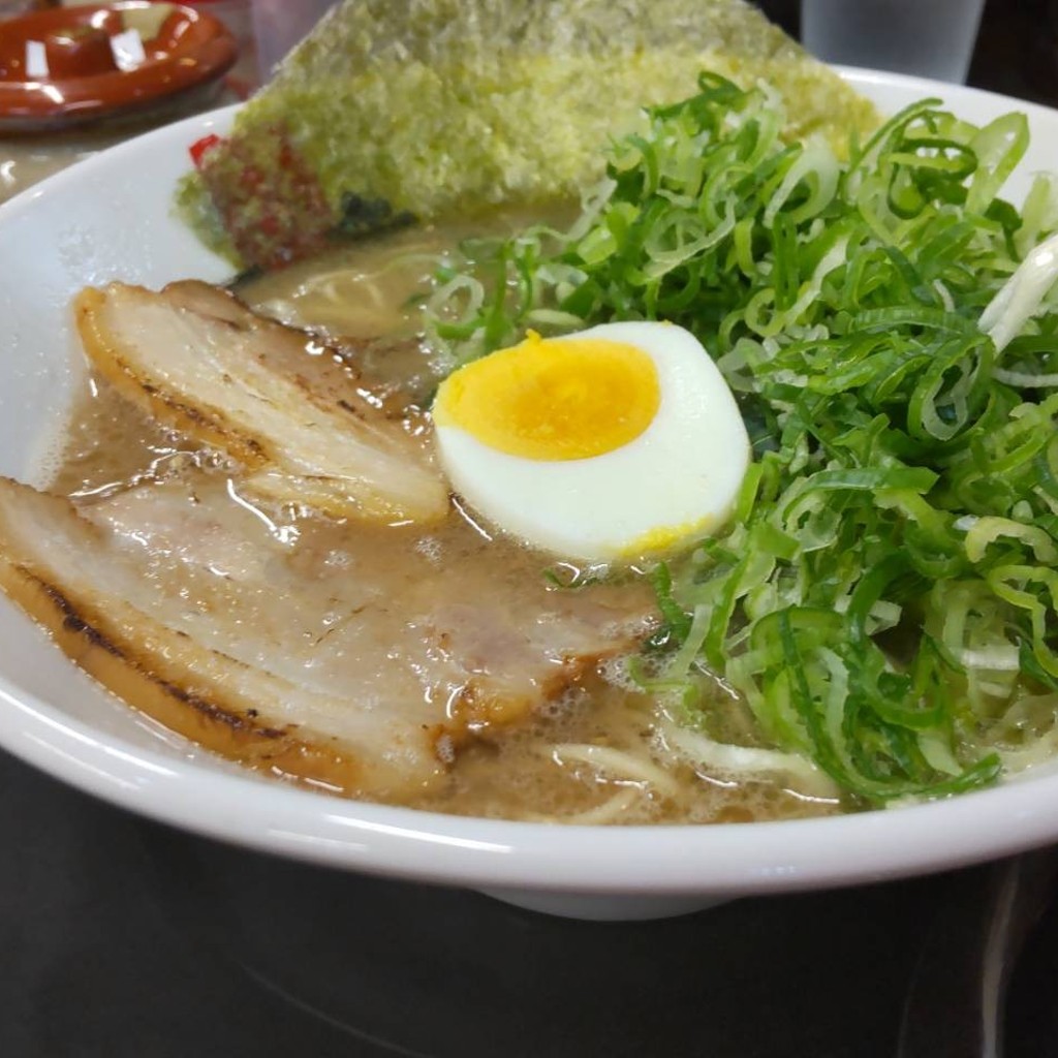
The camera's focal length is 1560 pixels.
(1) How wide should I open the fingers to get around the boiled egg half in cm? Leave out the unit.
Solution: 4.8
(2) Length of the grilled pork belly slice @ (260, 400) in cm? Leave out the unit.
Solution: 6.8
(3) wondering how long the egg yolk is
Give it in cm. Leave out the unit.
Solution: 3.6
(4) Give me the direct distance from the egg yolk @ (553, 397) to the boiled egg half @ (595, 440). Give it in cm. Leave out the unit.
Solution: 1.2
